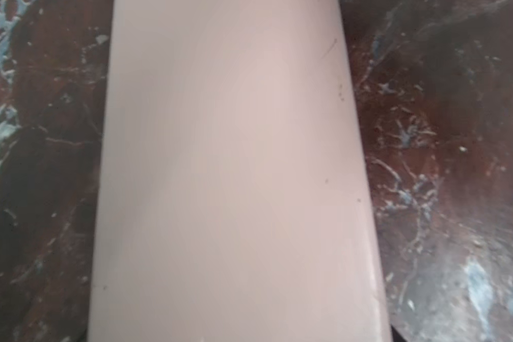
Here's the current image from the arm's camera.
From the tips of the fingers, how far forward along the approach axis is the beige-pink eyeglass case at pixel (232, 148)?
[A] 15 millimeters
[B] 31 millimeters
A
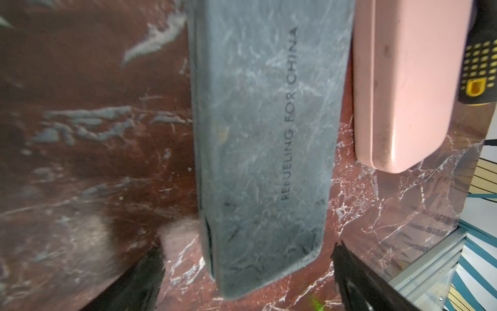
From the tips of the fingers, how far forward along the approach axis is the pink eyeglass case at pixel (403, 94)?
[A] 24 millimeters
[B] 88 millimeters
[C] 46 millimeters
C
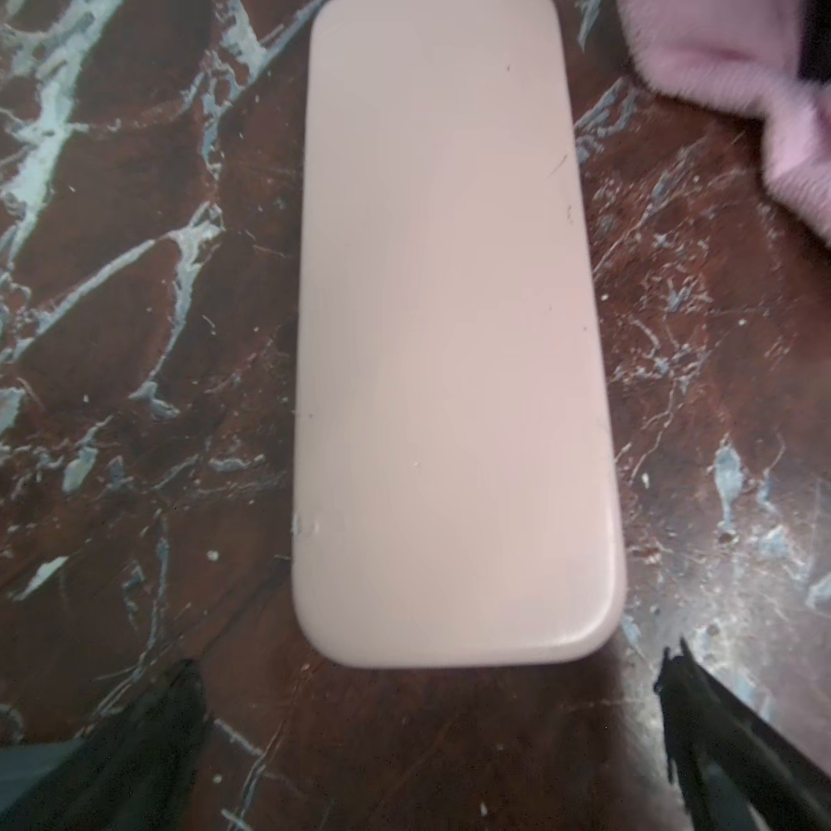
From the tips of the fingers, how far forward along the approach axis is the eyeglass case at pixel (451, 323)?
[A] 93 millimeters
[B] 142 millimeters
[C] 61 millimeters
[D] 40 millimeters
D
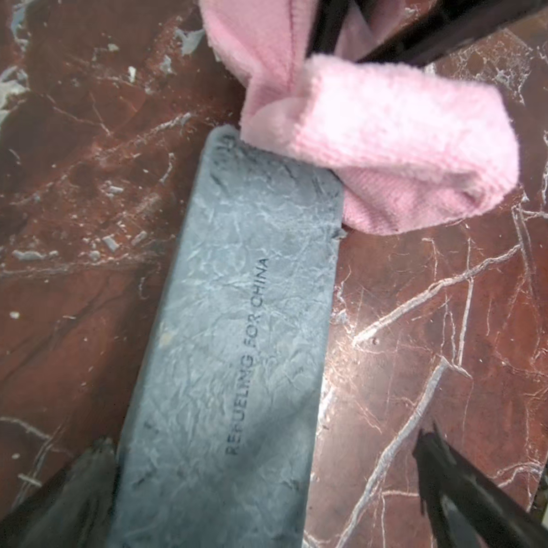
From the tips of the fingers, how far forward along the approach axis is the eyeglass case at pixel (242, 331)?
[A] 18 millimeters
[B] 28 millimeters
B
